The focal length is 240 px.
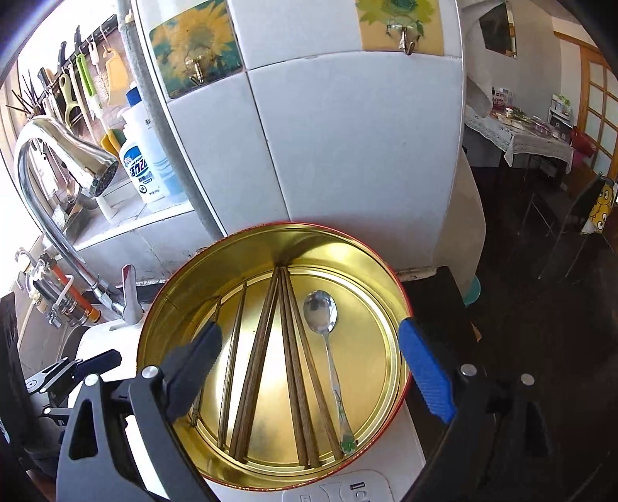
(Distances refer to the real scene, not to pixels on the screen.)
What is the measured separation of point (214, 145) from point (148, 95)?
0.344ft

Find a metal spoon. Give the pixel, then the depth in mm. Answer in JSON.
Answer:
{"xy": [324, 320], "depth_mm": 254}

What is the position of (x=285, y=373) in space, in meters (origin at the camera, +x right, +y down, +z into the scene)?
(-0.028, 0.124, 0.230)

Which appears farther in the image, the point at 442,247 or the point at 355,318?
the point at 442,247

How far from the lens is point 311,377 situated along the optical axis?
221 mm

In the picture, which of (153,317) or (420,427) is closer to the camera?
(420,427)

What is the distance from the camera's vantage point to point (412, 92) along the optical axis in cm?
16.2

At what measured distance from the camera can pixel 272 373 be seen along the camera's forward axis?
0.232 metres

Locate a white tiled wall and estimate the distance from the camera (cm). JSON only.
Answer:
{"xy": [347, 135], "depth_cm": 20.0}

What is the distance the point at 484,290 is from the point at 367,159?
1186mm

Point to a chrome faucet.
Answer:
(62,146)

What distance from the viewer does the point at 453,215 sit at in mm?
342

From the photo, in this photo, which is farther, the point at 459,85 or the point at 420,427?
the point at 420,427

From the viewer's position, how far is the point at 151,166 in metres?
0.286

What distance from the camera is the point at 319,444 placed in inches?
6.69

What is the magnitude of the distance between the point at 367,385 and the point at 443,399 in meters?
0.162

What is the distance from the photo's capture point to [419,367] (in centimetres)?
8.4

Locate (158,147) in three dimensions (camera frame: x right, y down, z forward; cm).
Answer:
(-22.4, -16.0, 26.6)

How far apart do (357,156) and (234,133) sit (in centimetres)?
12.3

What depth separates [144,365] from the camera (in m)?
0.179
